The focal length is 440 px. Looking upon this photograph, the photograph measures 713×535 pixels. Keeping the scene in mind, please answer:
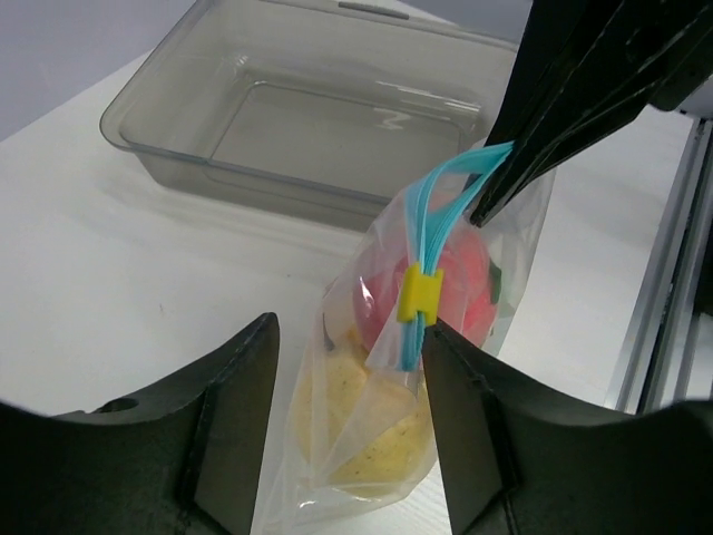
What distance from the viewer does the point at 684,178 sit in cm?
55.6

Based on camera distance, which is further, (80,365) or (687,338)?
(687,338)

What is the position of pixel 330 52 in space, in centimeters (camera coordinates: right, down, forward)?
(-3.7, -29.2, 57.8)

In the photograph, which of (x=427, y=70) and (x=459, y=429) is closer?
(x=459, y=429)

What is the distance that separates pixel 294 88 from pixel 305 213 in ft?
0.736

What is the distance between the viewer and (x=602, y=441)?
0.044 meters

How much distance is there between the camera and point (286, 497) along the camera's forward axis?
0.332 metres

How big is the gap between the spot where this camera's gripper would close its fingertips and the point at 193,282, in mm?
319

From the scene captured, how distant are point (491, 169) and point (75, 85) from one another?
0.592m

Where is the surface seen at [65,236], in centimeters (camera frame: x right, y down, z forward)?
(-30.1, -3.6, 44.1)

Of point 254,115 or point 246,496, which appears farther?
point 254,115

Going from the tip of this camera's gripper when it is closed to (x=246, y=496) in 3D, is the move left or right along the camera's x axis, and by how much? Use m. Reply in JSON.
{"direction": "left", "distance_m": 0.026}

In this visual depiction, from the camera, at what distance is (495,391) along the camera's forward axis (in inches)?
3.30

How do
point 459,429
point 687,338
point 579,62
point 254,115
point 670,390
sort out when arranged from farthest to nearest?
point 254,115
point 687,338
point 670,390
point 579,62
point 459,429

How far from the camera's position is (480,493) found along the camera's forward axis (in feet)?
0.276

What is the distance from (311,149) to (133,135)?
0.195 m

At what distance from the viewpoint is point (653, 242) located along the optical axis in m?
0.495

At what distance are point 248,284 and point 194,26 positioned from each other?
322 millimetres

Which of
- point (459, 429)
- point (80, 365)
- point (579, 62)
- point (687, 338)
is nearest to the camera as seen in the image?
point (459, 429)

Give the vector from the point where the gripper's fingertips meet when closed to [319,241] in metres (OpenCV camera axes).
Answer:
(-0.039, -0.051, 0.312)

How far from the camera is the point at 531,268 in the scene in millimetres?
463

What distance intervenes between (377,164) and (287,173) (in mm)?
107

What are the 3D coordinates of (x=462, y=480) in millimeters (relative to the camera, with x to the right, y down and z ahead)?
(24, 47, 97)

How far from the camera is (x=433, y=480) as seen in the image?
1.136ft

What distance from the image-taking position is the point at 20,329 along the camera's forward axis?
1.268ft

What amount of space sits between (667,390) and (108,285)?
53.9cm

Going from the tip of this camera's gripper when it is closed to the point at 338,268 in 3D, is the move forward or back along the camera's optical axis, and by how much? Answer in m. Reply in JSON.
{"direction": "forward", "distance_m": 0.296}
